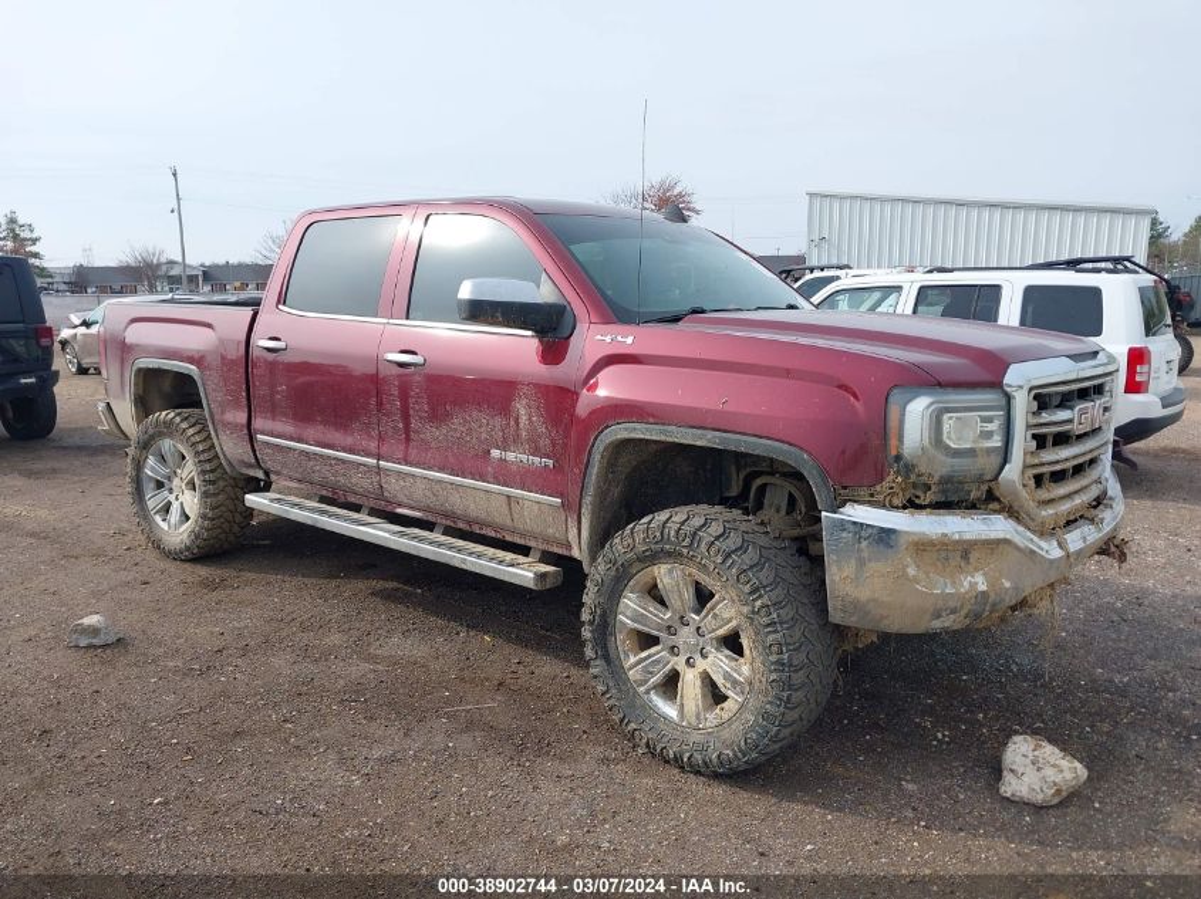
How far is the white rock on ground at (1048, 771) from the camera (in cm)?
309.2
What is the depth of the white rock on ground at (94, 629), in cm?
439.5
